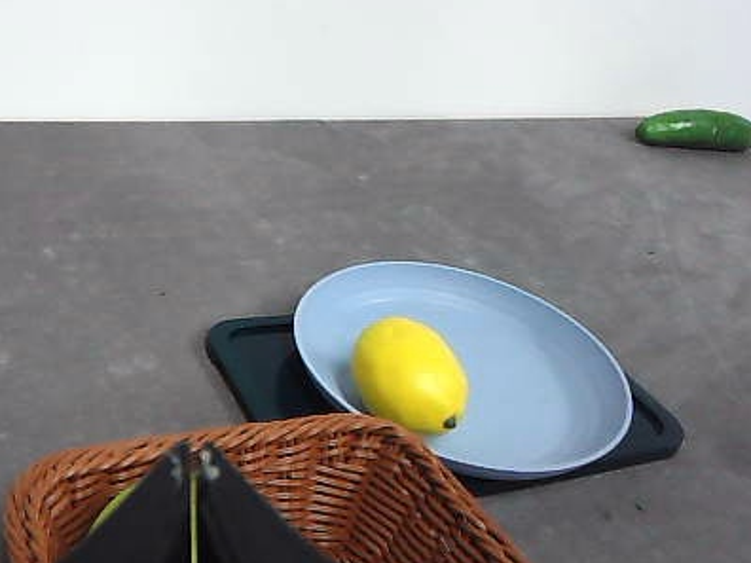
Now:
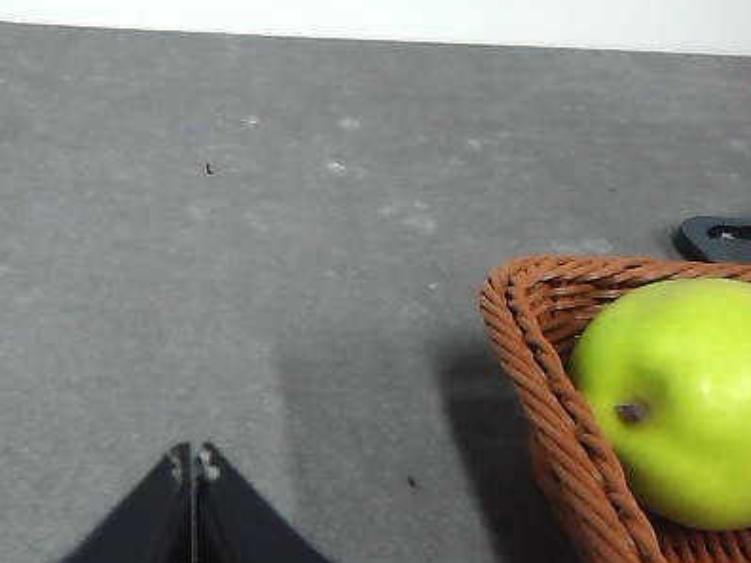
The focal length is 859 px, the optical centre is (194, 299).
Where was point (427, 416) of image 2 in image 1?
out of view
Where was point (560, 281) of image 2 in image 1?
[76, 476]
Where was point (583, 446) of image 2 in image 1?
out of view
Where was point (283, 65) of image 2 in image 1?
out of view
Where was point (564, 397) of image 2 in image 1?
out of view
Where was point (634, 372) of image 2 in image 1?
out of view
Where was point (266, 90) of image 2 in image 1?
out of view
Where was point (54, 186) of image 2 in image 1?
out of view
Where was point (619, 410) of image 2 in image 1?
out of view
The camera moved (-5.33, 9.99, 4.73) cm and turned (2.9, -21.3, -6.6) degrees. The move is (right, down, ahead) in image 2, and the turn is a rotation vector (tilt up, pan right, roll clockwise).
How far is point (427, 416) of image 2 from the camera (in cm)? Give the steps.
Match in image 1: out of view, so can't triangulate
Depth ≈ 32.9 cm
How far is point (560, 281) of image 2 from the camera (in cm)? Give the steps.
Match in image 1: (76, 476)
Lens distortion: small
With the camera's turn undone = (76, 476) rotated by (-2.9, 21.3, 6.6) degrees = (377, 529)
Disparity in y = 529 - 281 = 248 px
Pixels from centre = 529 - 299 = 230 px
Depth = (focal length * move down - pixels from centre * move ahead) / disparity = (859 * 9.99 - 230 * 4.73) / 248 = (8581.41 - 1087.9) / 248 = 7493.51 / 248 = 30.2 cm
